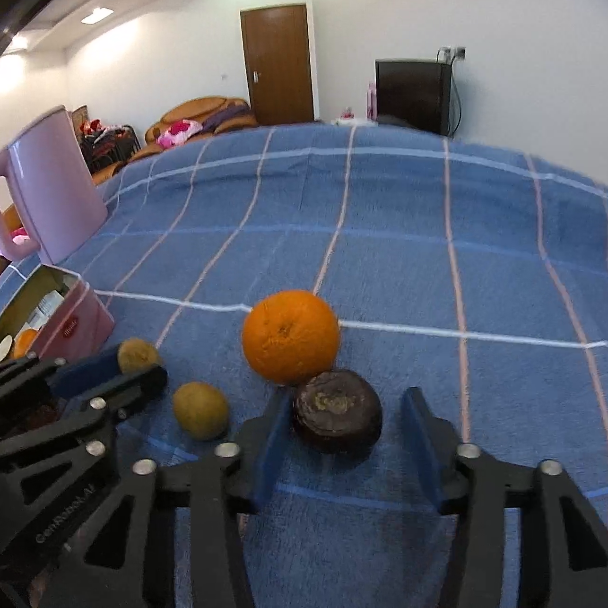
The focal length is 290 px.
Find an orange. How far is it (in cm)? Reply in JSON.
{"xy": [290, 333], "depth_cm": 11.7}
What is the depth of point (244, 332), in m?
0.128
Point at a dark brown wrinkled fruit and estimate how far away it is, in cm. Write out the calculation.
Position in the image: (337, 414)
Edge pixels: (293, 408), (382, 414)
Apparent span = √((382 - 293)² + (414 - 408)²) = 89 px
True span ≈ 3.4 cm
Depth = focal length × true span / apparent span = 290 × 3.4 / 89 = 11.1 cm
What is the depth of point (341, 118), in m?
1.829
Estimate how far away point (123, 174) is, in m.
0.309
